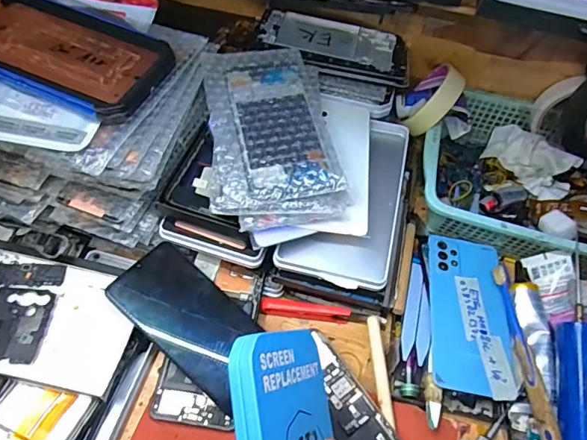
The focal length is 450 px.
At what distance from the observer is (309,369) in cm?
29.2

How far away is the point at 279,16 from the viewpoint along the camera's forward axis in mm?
482

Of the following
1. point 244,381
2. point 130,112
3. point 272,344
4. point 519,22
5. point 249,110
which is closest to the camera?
point 244,381

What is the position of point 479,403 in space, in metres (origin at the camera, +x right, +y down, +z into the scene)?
(0.165, 0.163, 0.394)

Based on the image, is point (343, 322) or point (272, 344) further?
point (343, 322)

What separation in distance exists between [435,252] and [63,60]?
0.38m

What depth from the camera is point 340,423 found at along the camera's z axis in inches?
14.20

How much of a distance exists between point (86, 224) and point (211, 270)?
0.396 feet

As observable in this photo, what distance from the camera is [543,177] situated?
0.48 m

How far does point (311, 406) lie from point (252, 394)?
2.73 inches

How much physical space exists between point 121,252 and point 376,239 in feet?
0.81

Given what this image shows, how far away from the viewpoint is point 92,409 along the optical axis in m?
0.35

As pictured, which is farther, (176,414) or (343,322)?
(343,322)

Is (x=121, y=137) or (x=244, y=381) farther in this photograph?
(x=121, y=137)

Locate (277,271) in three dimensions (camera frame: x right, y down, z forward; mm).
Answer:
(-15, 47, 408)

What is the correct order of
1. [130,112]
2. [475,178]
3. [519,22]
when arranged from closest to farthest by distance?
[130,112], [519,22], [475,178]

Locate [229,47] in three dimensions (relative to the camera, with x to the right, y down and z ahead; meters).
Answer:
(-0.067, -0.182, 0.470)

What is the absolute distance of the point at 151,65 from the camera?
37.4cm

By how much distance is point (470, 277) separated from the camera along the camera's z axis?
436 mm

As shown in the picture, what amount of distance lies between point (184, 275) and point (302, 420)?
7.27 inches

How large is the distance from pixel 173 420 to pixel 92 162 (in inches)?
8.55

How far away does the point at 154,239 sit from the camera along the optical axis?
0.42 meters

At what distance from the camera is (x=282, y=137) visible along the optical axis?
376 millimetres
